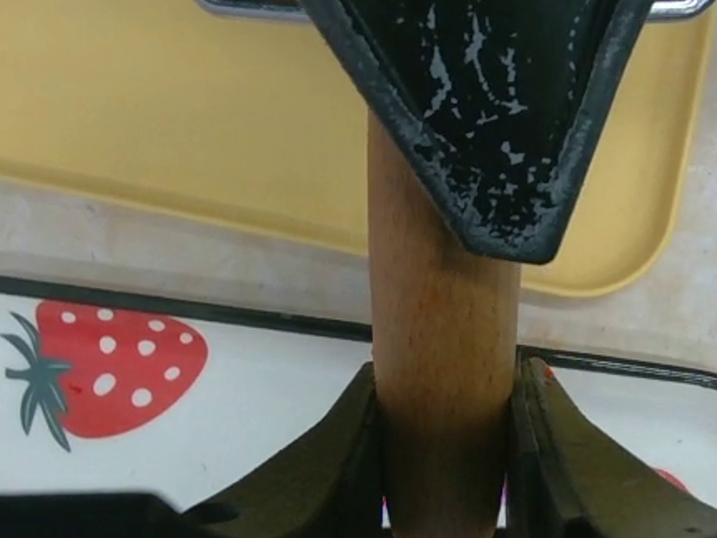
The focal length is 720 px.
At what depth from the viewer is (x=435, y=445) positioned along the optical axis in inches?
4.50

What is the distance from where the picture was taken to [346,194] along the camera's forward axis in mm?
282

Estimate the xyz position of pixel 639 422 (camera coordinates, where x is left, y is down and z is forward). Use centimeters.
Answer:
(-10.2, 5.6, 25.0)

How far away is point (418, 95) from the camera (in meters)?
0.080

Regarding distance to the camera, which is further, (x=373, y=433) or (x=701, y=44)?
(x=701, y=44)

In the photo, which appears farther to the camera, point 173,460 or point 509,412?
point 173,460

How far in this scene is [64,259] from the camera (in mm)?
312

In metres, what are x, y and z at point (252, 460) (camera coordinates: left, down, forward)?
(0.040, 0.074, 0.285)

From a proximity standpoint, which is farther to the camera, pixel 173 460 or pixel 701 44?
pixel 173 460

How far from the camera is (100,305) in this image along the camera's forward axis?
29.9 cm

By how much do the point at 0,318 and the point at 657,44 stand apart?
11.09 inches

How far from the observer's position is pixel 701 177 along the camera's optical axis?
25.3 centimetres

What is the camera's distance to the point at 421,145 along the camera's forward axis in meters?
0.083

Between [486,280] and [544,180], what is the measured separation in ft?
0.076

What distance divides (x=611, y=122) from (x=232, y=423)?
0.185m

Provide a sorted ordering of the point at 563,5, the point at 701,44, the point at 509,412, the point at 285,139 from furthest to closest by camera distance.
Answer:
the point at 285,139 > the point at 701,44 > the point at 509,412 > the point at 563,5

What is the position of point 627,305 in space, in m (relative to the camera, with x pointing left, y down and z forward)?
(-0.100, 0.014, 0.257)

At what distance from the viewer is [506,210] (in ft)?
0.277

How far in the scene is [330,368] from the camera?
279 millimetres

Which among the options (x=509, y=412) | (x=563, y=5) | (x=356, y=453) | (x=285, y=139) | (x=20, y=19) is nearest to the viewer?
(x=563, y=5)

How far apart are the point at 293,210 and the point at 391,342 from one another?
0.183 meters

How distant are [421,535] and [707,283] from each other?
177 mm

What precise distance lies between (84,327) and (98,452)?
5.0 centimetres
